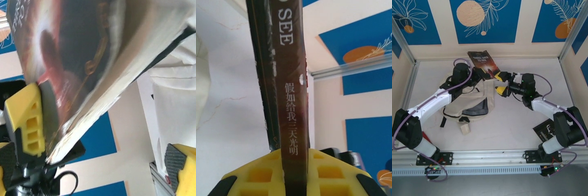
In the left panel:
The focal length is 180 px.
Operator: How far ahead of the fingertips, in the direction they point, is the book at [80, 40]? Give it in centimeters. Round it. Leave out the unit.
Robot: 2
